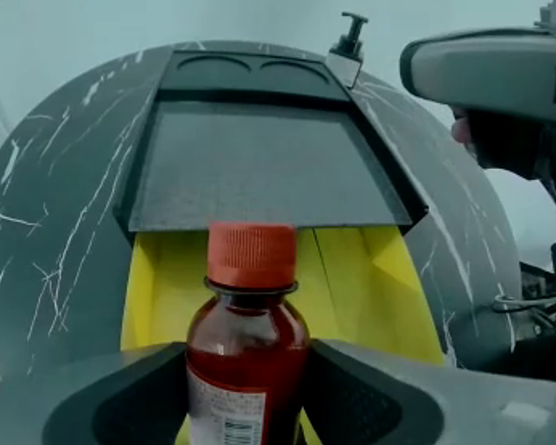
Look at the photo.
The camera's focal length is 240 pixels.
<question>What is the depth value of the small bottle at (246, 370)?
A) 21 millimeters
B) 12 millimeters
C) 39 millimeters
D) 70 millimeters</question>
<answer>D</answer>
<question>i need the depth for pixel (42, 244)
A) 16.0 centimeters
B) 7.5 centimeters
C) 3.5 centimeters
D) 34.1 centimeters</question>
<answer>A</answer>
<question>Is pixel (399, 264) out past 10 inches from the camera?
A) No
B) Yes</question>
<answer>A</answer>
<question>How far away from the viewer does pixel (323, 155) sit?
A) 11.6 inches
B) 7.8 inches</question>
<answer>B</answer>
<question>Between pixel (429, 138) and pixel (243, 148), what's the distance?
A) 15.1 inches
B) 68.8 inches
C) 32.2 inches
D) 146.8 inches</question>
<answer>A</answer>
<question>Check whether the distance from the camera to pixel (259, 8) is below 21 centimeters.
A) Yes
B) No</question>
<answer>B</answer>
